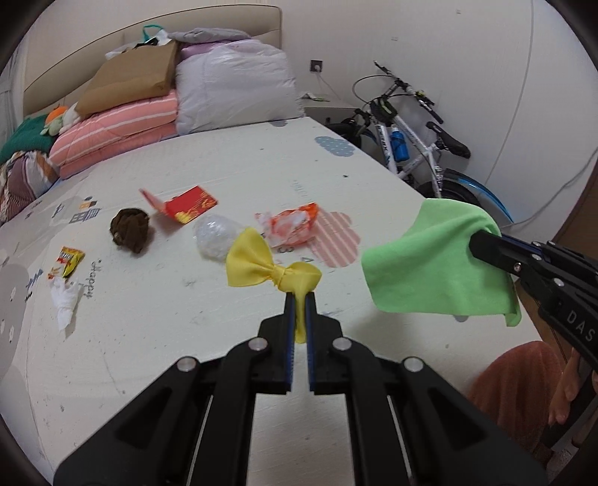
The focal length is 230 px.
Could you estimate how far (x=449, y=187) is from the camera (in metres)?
0.83

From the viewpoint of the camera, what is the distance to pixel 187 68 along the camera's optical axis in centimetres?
57.9

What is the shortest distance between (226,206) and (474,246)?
41.7 cm

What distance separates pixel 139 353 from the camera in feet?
0.72

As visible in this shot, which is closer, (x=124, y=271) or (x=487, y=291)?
(x=487, y=291)

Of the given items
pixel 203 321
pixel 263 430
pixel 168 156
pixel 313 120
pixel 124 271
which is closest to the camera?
pixel 263 430

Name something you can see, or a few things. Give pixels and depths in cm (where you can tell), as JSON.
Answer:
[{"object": "red envelope", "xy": [187, 206], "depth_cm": 42.0}, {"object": "white tissue", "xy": [65, 299]}, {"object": "yellow ribbon bow", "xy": [262, 265], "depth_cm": 12.8}, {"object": "snack packet", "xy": [69, 262]}, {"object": "clear plastic wad", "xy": [215, 239]}, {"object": "orange wrapper", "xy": [295, 222], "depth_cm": 33.8}]

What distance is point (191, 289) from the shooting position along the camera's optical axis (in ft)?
0.99

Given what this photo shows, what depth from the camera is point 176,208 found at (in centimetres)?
41.3

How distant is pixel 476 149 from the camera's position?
71.5cm

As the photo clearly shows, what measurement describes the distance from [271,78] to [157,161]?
0.51 metres

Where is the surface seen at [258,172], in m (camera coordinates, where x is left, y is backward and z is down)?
(0.102, -0.528, -0.169)

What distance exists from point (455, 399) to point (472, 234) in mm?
112

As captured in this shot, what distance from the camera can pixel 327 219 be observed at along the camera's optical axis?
0.42 metres

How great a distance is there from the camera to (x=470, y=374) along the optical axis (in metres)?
0.22

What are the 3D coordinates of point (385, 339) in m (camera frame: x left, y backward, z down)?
(-0.111, -0.266, 0.125)

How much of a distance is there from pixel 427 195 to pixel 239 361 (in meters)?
1.04

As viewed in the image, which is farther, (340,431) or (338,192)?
(338,192)
